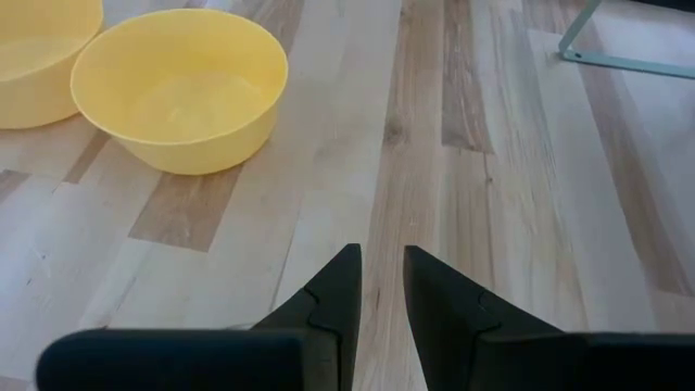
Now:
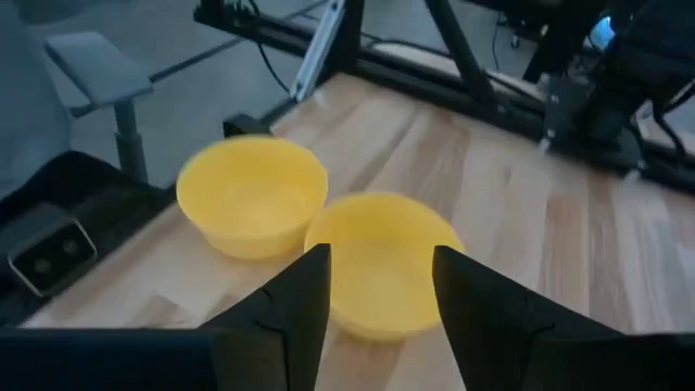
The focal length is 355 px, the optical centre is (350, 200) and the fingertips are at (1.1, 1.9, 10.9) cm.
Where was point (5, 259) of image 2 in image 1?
out of view
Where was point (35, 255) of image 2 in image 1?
out of view
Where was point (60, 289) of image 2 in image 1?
out of view
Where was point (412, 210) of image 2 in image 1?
[218, 20]
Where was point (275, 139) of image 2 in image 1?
out of view
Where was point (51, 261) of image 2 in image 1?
out of view
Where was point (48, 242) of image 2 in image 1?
out of view
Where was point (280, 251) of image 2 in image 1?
[62, 115]
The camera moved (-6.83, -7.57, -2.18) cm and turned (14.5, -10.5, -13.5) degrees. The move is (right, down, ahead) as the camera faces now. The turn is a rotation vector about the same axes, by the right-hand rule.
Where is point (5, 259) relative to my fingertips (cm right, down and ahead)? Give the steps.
Same point in image 1: out of view, so can't triangulate
Depth by eye ~ 21.1 cm
Right of the camera ~ -20.7 cm
Down from the camera ~ 3.5 cm
From the fingertips = (right, down, depth) - fingertips = (-20.7, 3.5, 21.1) - (1.1, 1.9, 10.9) = (-21.8, 1.6, 10.2) cm
Would the fingertips close on that exact spot? no
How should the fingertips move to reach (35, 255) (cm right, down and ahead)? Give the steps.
Same point in image 1: out of view, so can't triangulate
Depth by eye ~ 22.3 cm
Right of the camera ~ -20.1 cm
Down from the camera ~ 3.5 cm
From the fingertips = (right, down, depth) - fingertips = (-20.1, 3.5, 22.3) - (1.1, 1.9, 10.9) = (-21.2, 1.6, 11.4) cm
Would the fingertips close on that exact spot? no
